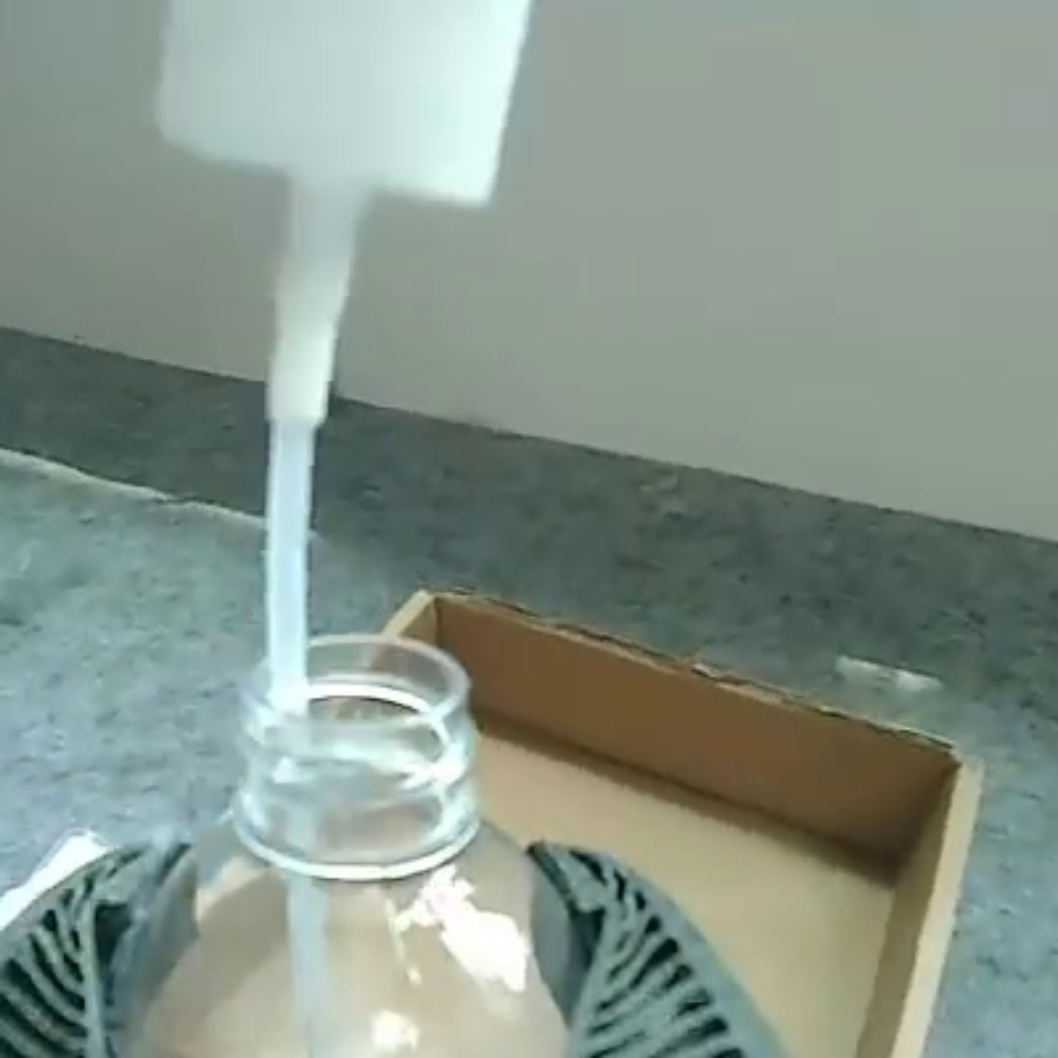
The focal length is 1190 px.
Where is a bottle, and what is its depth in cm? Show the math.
Location: (355, 818)
Opposite edges: (133, 953), (535, 953)
Apparent size = 535 - 133 = 402 px
Physical size: about 3.6 cm
Distance = focal length * physical size / apparent size = 1190 * 3.6 / 402 = 10.7 cm
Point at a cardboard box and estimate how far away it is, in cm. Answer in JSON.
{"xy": [808, 831], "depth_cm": 32.7}
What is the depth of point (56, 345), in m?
0.56
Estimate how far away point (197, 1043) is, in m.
0.10
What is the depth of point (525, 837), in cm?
32.8
